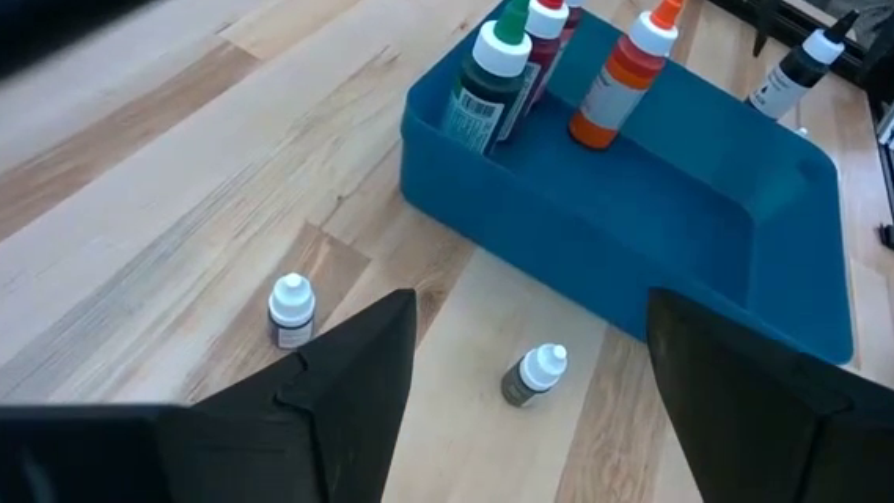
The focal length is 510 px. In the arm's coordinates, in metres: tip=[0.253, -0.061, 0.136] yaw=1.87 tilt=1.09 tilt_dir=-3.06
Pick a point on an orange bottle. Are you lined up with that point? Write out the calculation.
Orange bottle: at (637, 60)
Where the gripper would land if lowered vertically: (385, 475)
Error right in the picture ≈ 0.107 m
Error up in the picture ≈ 0.230 m
Picture right, in the arm's axes = (cos(yaw), sin(yaw)) = (cos(1.87), sin(1.87)) = (-0.295, 0.956)
Picture up, in the arm's axes = (-sin(yaw), cos(yaw)) = (-0.956, -0.295)
Move = error right × picture right + error up × picture up = 0.107 × (-0.295, 0.956) + 0.230 × (-0.956, -0.295) = (-0.251, 0.034) m
Goal = tip + move = (0.253, -0.061) + (-0.251, 0.034) = (0.002, -0.027) m
Length of the move = √((-0.251)² + 0.034²) = 0.253 m
Lined up (within 0.02 m)? 0.253 ≥ 0.02, so no
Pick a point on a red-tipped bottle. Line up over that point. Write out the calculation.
Red-tipped bottle: at (545, 8)
Where the gripper would land if lowered vertically: (385, 475)
Error right in the picture ≈ 0.035 m
Error up in the picture ≈ 0.214 m
Picture right, in the arm's axes = (cos(yaw), sin(yaw)) = (cos(1.87), sin(1.87)) = (-0.295, 0.956)
Picture up, in the arm's axes = (-sin(yaw), cos(yaw)) = (-0.956, -0.295)
Move = error right × picture right + error up × picture up = 0.035 × (-0.295, 0.956) + 0.214 × (-0.956, -0.295) = (-0.215, -0.030) m
Goal = tip + move = (0.253, -0.061) + (-0.215, -0.030) = (0.038, -0.091) m
Length of the move = √((-0.215)² + (-0.030)²) = 0.217 m
Lined up to begin with (within 0.02 m)? 0.217 ≥ 0.02, so no
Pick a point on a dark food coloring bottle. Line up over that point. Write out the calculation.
Dark food coloring bottle: at (490, 79)
Where the gripper would land if lowered vertically: (385, 475)
Error right in the picture ≈ 0.011 m
Error up in the picture ≈ 0.164 m
Picture right, in the arm's axes = (cos(yaw), sin(yaw)) = (cos(1.87), sin(1.87)) = (-0.295, 0.956)
Picture up, in the arm's axes = (-sin(yaw), cos(yaw)) = (-0.956, -0.295)
Move = error right × picture right + error up × picture up = 0.011 × (-0.295, 0.956) + 0.164 × (-0.956, -0.295) = (-0.160, -0.038) m
Goal = tip + move = (0.253, -0.061) + (-0.160, -0.038) = (0.093, -0.099) m
Length of the move = √((-0.160)² + (-0.038)²) = 0.164 m
Lined up to begin with (within 0.02 m)? 0.164 ≥ 0.02, so no
